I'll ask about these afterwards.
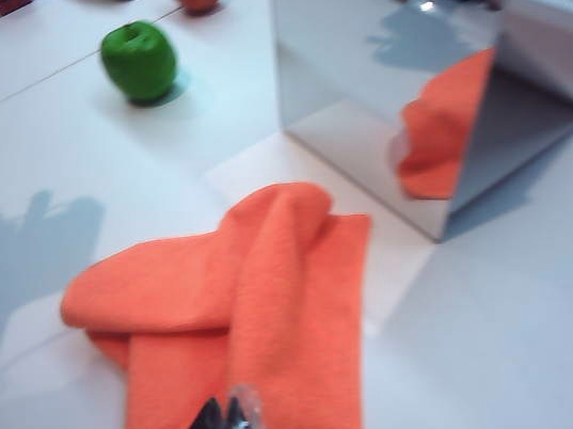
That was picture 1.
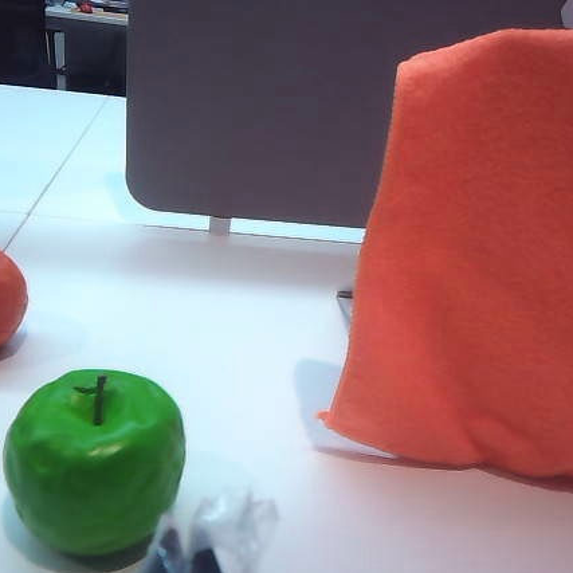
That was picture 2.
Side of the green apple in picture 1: left.
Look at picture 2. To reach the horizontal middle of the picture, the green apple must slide right.
